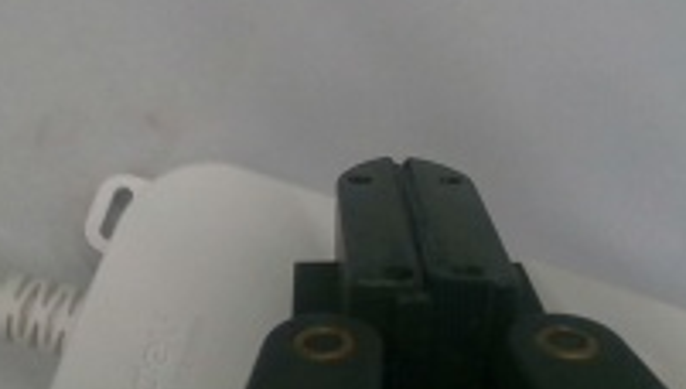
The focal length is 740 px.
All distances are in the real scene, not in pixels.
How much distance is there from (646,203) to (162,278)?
0.354ft

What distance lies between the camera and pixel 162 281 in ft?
0.398

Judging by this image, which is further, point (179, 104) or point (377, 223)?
point (179, 104)

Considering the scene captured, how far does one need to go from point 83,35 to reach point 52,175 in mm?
32

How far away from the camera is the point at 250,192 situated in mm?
126

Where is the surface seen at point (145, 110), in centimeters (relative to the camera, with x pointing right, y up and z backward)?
(-4.3, 1.8, -15.9)

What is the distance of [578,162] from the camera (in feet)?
0.549

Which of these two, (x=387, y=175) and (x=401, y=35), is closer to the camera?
(x=387, y=175)

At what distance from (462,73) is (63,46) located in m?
0.089

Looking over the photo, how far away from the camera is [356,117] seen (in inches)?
6.44

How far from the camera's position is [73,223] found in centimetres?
15.2

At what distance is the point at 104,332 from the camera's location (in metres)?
0.118

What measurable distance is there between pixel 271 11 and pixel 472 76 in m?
0.048

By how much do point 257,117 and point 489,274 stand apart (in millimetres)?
94

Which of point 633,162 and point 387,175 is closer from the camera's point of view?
point 387,175

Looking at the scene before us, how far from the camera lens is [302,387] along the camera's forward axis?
6.5cm

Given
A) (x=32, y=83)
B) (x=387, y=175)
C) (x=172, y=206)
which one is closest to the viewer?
(x=387, y=175)

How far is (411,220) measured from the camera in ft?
0.295

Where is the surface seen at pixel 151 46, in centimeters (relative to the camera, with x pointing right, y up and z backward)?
(-4.2, 3.3, -16.2)

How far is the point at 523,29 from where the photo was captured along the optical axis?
0.569ft

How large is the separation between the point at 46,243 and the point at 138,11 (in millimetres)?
55

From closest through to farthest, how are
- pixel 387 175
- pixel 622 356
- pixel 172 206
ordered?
pixel 622 356 < pixel 387 175 < pixel 172 206

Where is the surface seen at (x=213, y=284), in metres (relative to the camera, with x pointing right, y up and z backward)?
(-0.021, -0.015, -0.122)
